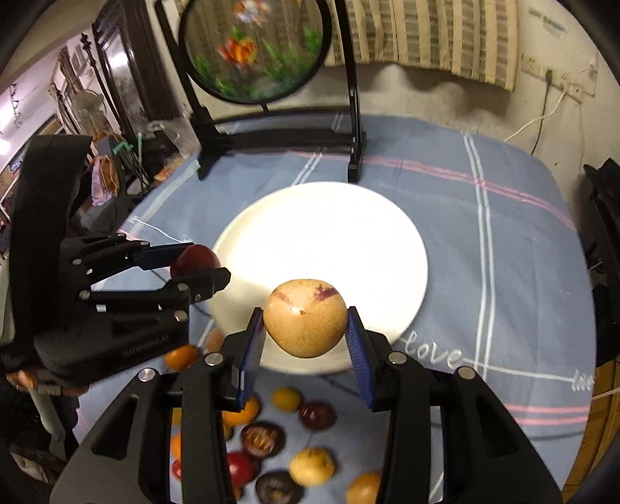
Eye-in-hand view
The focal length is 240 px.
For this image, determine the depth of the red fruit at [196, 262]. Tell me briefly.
Somewhere near 6.2 inches.

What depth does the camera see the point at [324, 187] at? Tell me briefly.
Estimated at 12.9 inches.

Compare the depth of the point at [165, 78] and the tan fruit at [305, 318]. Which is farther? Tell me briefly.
The point at [165, 78] is the more distant one.

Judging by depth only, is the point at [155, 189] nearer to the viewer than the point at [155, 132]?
Yes.

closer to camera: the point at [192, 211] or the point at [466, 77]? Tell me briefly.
Looks like the point at [192, 211].

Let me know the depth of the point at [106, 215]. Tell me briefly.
Somewhere near 54.1 inches.

